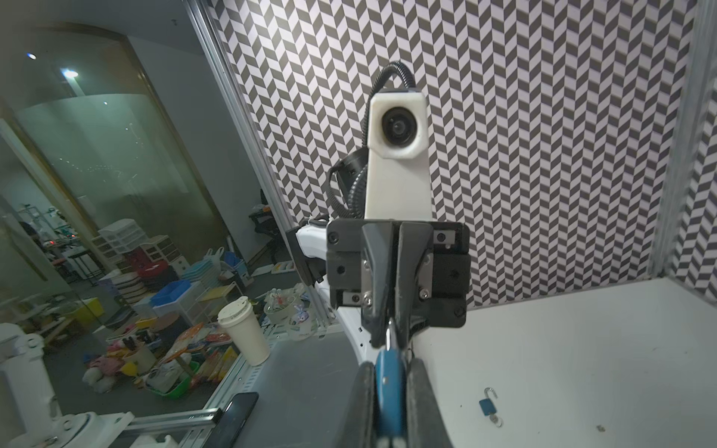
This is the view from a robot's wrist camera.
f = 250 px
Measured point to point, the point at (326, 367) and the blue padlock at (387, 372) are 27 inches apart.
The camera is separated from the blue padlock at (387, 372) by 3 inches.
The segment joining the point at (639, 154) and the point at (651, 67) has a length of 7 inches.
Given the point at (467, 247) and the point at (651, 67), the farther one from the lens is the point at (651, 67).
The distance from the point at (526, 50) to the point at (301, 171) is 22 inches.
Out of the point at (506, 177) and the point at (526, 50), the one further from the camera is the point at (506, 177).
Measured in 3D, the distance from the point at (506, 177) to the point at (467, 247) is 21 inches.
